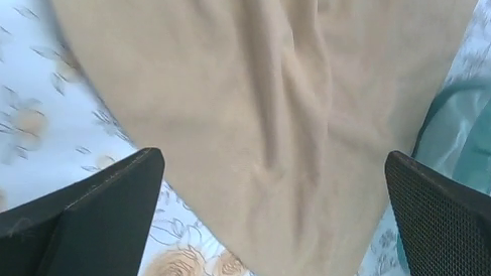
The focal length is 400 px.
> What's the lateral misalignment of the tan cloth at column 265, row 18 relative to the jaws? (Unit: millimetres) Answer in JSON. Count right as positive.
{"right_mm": -5}
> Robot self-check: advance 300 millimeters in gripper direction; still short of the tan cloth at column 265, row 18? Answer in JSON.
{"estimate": false}
